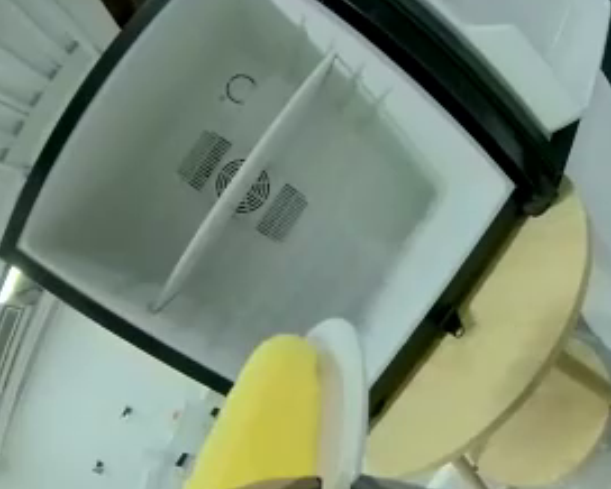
Question: Tell me which of the spot at [230, 476] and the spot at [304, 68] is more distant from the lens. Reply in plain English.
Answer: My answer is the spot at [304, 68].

Question: Tell me the distance from the viewpoint to the spot at [167, 357]. Round it. Reply in plain English.
Answer: Close to 0.34 m.

Question: Please give distance of the spot at [396, 474] from the spot at [508, 483]. Round it. Reply in plain English.
Answer: Around 0.46 m, point to point.

Question: Is the spot at [396, 474] more remote from the camera than the spot at [580, 155]?
Answer: No

Question: From the camera, how far is the spot at [279, 272]? Round it. Reply in plain English.
Answer: Roughly 0.52 m from the viewpoint.

Question: Compute the depth of the spot at [508, 483] in camera coordinates. Round it. Reply in plain English.
Answer: Maybe 0.51 m.

